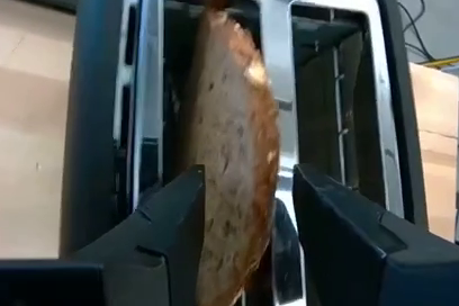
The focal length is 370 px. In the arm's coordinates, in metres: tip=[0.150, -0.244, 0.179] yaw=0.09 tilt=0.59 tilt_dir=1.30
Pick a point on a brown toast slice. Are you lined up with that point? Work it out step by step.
Brown toast slice: at (231, 135)
Spot straight below the gripper: (257, 185)
Offset right in the picture ≈ -0.006 m
Offset up in the picture ≈ 0.016 m
Picture right, in the arm's axes = (cos(yaw), sin(yaw)) = (cos(0.09), sin(0.09)) = (0.996, 0.090)
Picture up, in the arm's axes = (-sin(yaw), cos(yaw)) = (-0.090, 0.996)
Move = offset right × picture right + offset up × picture up = -0.006 × (0.996, 0.090) + 0.016 × (-0.090, 0.996) = (-0.007, 0.015) m
Goal = tip + move = (0.150, -0.244) + (-0.007, 0.015) = (0.143, -0.229) m
Length of the move = √((-0.007)² + 0.015²) = 0.017 m
Lined up (within 0.02 m)? 0.017 < 0.02, so yes
